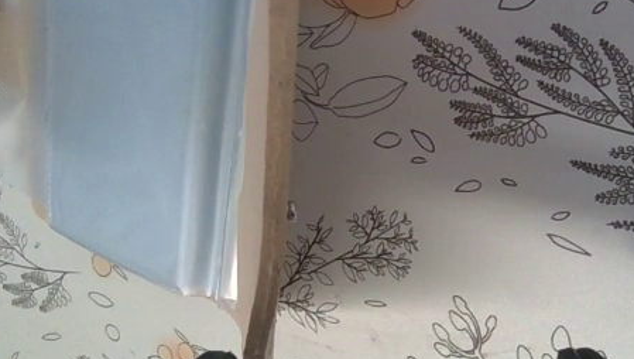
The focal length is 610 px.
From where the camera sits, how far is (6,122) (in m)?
0.21

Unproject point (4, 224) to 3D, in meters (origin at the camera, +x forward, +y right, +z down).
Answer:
(0.225, -0.107, 0.015)

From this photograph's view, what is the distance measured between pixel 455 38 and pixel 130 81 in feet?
0.28

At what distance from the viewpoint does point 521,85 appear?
0.385 feet

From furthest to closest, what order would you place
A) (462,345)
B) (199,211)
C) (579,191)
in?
(199,211) > (462,345) > (579,191)

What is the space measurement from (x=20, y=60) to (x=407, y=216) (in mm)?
130

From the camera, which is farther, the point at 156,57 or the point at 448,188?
the point at 156,57

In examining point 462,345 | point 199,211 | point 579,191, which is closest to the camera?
point 579,191

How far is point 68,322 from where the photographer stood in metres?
0.22

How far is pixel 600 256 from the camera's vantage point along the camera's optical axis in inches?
4.55

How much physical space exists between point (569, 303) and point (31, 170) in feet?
0.54

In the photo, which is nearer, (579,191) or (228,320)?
(579,191)

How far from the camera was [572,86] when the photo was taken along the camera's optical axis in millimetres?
112

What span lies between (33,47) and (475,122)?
0.13 m

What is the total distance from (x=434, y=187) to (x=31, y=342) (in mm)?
170

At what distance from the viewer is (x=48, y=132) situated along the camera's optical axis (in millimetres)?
185

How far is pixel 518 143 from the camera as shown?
0.394 ft

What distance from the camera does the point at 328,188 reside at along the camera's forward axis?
0.487 feet

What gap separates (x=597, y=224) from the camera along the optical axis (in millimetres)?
115

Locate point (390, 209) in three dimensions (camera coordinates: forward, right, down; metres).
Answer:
(0.140, 0.017, 0.007)

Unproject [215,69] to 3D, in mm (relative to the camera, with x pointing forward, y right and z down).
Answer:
(145, -23, -26)

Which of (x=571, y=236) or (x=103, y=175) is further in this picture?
(x=103, y=175)

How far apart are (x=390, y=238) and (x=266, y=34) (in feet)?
0.18
